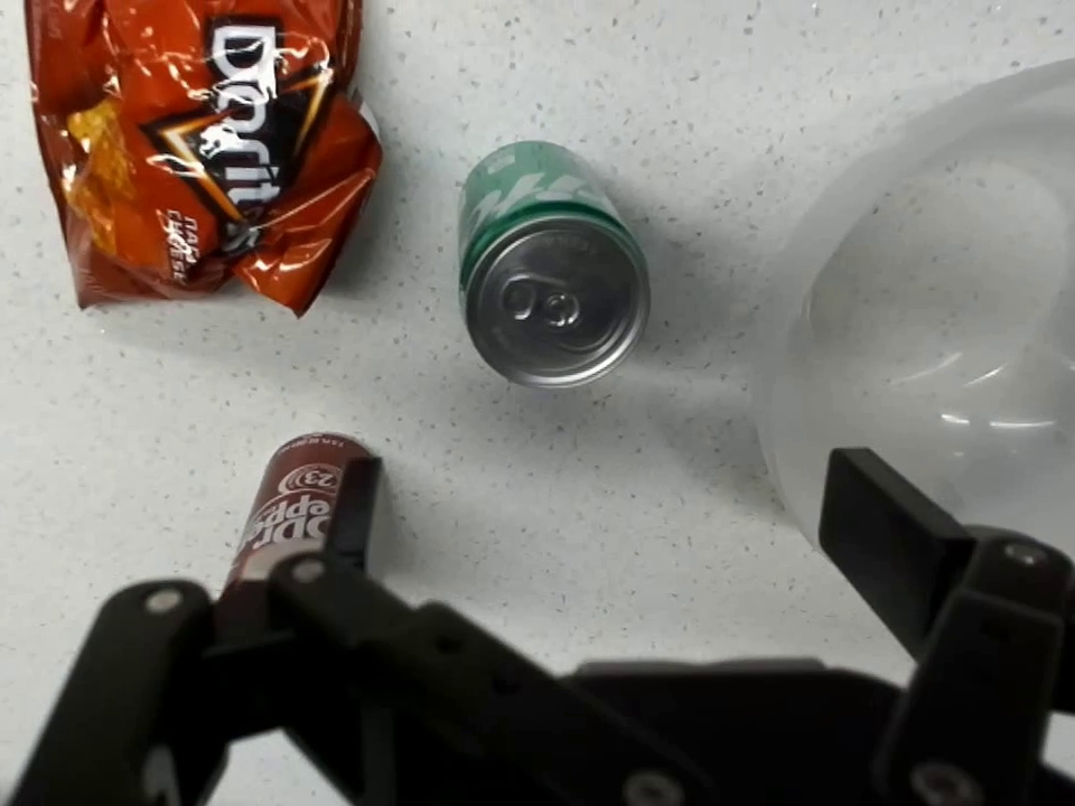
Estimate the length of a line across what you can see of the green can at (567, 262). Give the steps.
Actual span ≈ 5.2 cm
Edges: (458, 273), (644, 255)
Apparent span = √((644 - 458)² + (273 - 255)²) = 187 px
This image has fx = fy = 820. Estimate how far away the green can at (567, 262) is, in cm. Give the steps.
Distance = focal length · actual span / apparent span = 820 · 5.2 / 187 = 22.8 cm
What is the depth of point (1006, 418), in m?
0.36
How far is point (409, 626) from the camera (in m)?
0.10
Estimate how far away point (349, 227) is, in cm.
29.2
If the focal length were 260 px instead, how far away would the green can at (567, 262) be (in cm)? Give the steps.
Distance = focal length · actual span / apparent span = 260 · 5.2 / 187 = 7.2 cm
